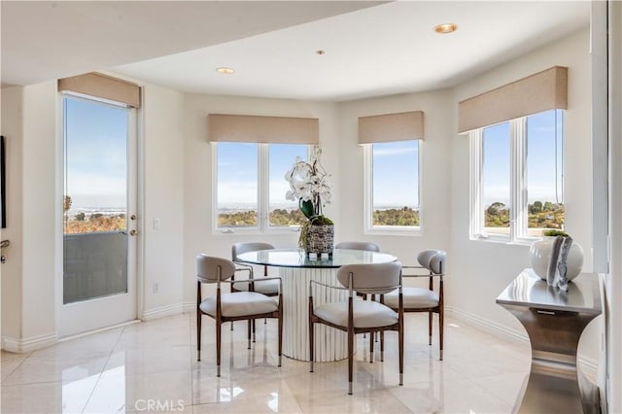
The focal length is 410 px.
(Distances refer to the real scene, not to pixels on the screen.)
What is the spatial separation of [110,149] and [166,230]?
102cm

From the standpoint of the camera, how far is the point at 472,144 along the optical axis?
4.20 m

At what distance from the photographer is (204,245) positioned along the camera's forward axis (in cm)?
472

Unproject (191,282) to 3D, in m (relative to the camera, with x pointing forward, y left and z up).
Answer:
(4.68, 1.36, -0.86)

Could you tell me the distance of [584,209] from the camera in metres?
2.93

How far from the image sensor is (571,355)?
186 centimetres

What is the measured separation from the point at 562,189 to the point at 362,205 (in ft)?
7.34

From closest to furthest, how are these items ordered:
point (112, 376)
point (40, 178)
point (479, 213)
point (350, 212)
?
point (112, 376) < point (40, 178) < point (479, 213) < point (350, 212)

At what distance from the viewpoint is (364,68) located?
12.6 ft

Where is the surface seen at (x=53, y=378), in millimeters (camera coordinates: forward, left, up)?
(2775, 1747, -1165)

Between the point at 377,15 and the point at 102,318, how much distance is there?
3621 millimetres

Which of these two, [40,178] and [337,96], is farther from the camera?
[337,96]

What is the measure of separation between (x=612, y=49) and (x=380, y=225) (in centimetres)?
364

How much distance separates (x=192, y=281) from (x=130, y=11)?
10.8ft

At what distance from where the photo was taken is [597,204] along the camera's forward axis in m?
1.61

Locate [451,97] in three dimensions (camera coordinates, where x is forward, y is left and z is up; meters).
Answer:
(4.45, -1.53, 1.19)

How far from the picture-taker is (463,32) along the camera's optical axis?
3.01 metres

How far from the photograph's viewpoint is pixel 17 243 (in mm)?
3258

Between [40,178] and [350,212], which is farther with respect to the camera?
[350,212]

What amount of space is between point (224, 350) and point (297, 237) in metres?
1.88

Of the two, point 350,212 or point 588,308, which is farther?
point 350,212

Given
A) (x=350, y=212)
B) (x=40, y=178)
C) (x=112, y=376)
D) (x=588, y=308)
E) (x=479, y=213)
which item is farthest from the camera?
(x=350, y=212)

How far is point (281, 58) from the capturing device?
11.8 feet
